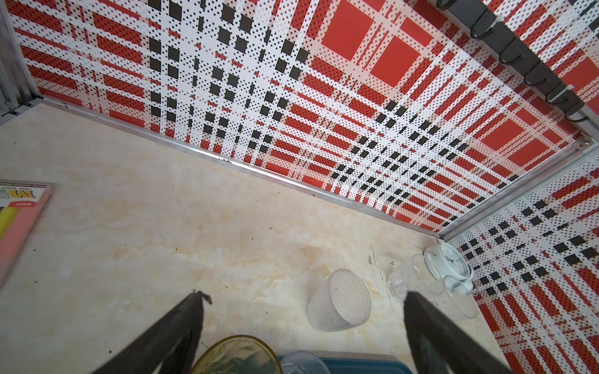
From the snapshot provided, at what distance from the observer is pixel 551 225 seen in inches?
22.46

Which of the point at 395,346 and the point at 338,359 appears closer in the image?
the point at 338,359

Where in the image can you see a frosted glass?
(338, 304)

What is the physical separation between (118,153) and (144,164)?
0.05 meters

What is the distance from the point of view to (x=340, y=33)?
1.257ft

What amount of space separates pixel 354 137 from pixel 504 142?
1.293 feet

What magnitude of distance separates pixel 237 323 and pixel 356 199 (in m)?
0.50

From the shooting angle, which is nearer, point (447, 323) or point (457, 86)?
point (447, 323)

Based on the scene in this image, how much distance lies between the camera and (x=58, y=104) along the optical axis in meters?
0.43

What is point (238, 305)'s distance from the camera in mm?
336

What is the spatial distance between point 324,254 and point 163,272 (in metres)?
0.31

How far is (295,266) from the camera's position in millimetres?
424

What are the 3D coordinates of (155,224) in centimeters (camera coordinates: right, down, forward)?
(-24.7, 6.3, 35.4)

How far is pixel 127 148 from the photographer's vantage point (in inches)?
16.44

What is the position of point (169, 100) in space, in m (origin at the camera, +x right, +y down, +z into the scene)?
(-0.290, -0.172, 0.457)

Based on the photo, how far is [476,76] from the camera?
438 mm

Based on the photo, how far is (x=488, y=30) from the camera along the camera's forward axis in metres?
0.34

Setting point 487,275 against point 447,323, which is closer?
point 447,323

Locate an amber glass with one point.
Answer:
[236, 356]
